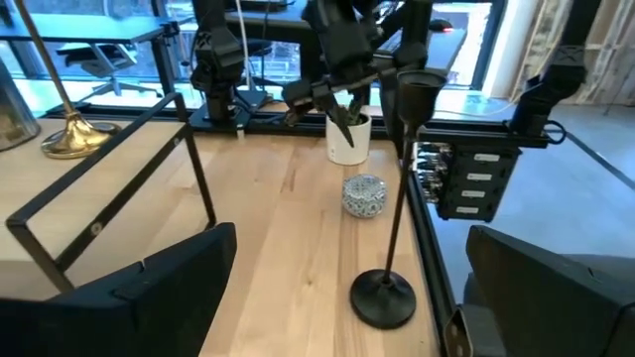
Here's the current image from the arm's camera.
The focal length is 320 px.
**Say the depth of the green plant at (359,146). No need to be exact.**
0.55 meters

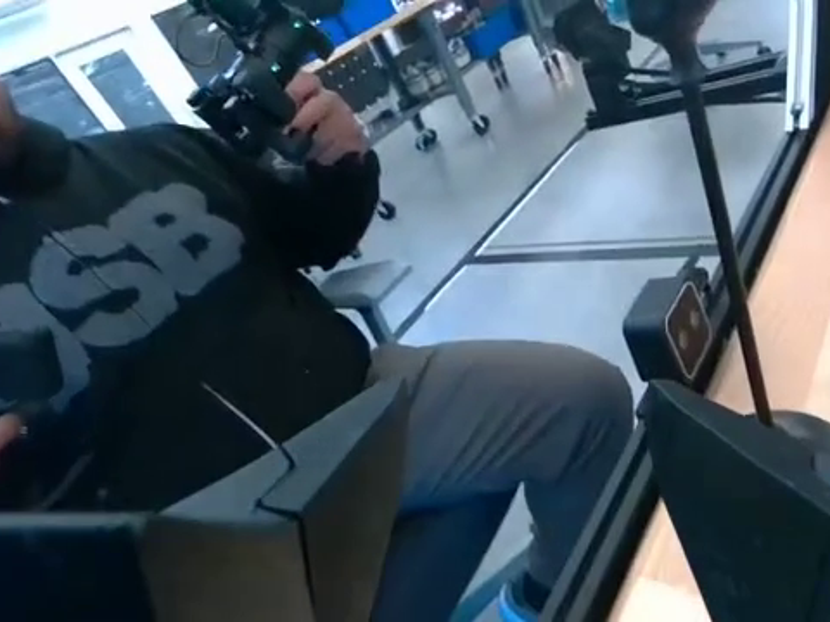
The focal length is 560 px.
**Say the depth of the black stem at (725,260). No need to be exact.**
0.20 meters

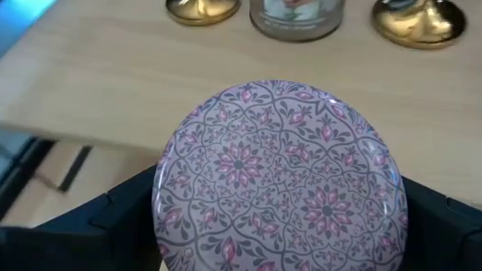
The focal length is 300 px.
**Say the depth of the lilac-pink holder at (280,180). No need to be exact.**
0.07 meters

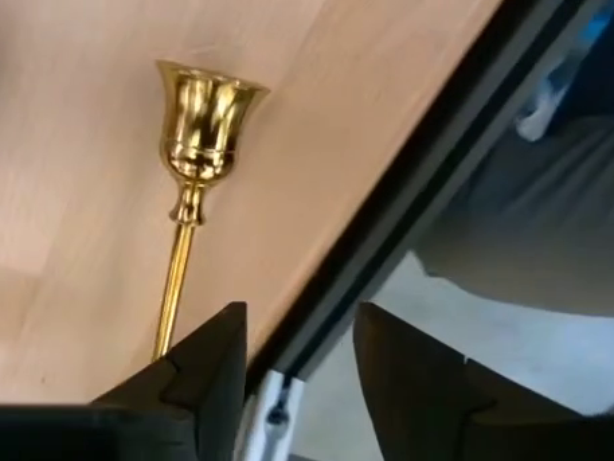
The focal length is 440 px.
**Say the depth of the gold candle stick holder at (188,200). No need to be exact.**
0.14 meters

